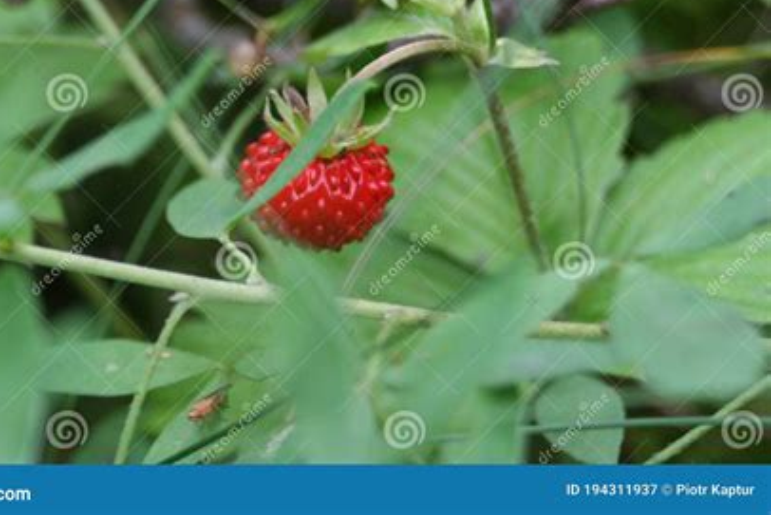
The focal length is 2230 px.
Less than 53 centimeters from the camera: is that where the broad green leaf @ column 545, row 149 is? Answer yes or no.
yes

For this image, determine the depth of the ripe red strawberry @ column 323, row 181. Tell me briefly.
18.9 centimeters.

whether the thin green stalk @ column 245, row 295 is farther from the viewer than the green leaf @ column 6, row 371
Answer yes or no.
yes

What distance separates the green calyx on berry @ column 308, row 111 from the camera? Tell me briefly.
The camera is 18.9 centimeters from the green calyx on berry @ column 308, row 111.

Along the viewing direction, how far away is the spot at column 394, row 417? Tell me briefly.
The spot at column 394, row 417 sits about 17.4 centimeters away.

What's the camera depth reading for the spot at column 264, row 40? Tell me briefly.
It's 23.0 centimeters away.

